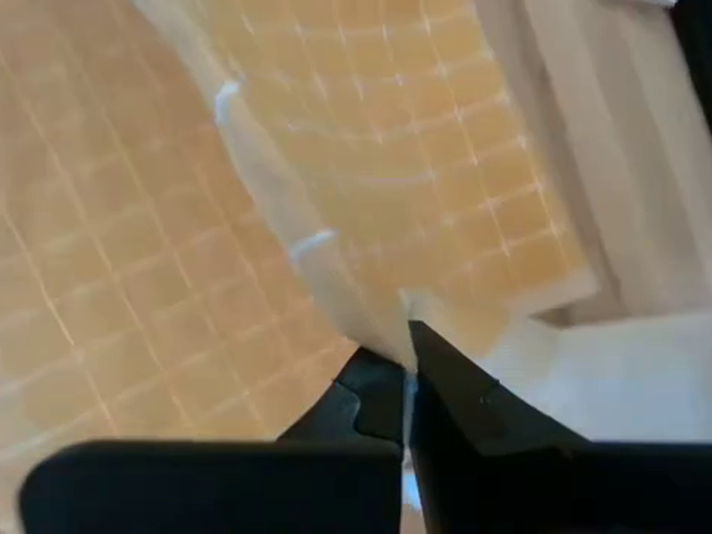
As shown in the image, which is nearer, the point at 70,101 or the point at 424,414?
the point at 424,414

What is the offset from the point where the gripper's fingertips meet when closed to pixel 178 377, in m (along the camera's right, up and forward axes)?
(-0.109, -0.043, 0.159)

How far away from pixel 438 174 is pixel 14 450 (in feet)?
0.950

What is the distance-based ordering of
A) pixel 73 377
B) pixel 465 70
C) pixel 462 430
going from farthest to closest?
pixel 465 70 → pixel 73 377 → pixel 462 430

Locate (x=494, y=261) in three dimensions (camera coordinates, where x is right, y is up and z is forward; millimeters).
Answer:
(94, 3, 326)

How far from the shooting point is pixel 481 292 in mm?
320

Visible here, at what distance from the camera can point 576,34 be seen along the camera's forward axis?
0.366m

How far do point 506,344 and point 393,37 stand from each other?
0.723ft

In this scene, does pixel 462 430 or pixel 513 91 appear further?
pixel 513 91

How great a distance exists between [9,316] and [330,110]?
0.217 m

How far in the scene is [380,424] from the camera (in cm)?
6.2

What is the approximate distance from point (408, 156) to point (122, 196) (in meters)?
0.178

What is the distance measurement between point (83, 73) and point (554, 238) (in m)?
0.317

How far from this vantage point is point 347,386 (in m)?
0.073

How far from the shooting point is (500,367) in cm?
30.2

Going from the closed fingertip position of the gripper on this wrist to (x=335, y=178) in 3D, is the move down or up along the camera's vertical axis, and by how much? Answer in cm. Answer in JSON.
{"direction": "up", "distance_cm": 7.5}

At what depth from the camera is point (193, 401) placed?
0.879ft

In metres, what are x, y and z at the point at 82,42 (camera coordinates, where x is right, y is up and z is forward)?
(-0.159, 0.130, 0.277)

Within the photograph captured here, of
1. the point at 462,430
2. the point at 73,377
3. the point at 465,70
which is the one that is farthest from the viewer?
the point at 465,70

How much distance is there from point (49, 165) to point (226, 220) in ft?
0.325

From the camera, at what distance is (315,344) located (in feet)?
0.949

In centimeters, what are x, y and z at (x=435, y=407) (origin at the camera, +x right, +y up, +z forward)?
(1.2, -2.2, 7.4)

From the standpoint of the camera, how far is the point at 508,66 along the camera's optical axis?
0.348 m

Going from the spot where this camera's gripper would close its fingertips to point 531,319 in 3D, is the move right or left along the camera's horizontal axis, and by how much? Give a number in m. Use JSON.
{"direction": "right", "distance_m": 0.109}

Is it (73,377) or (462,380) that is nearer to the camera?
(462,380)

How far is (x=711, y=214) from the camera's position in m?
0.382

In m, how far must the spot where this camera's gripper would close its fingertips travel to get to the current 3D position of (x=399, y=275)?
0.201
